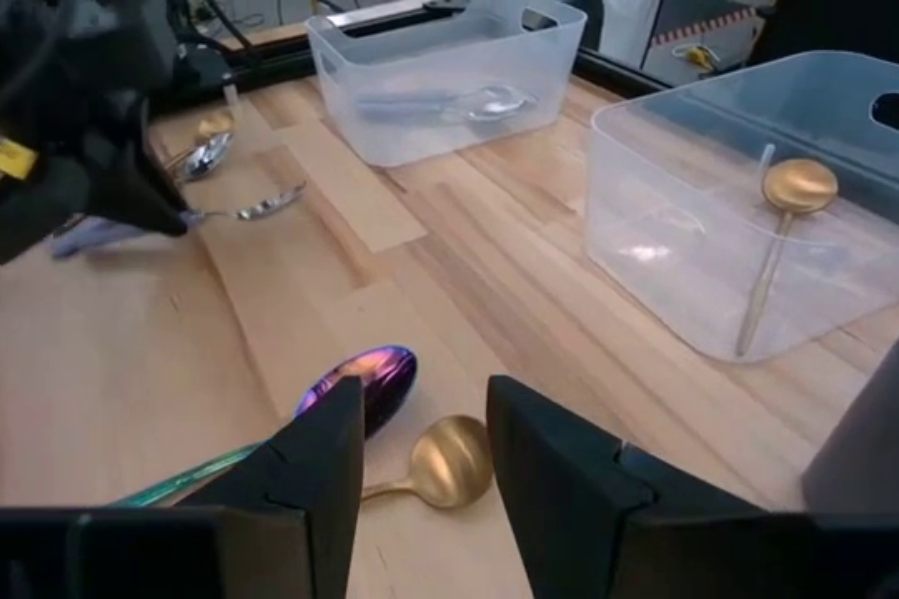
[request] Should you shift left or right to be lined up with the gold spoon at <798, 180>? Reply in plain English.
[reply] That's right.
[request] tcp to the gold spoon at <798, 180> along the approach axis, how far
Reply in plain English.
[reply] Approximately 24.9cm.
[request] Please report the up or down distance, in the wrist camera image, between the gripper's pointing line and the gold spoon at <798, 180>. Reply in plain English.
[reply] Approximately 0.8cm up.
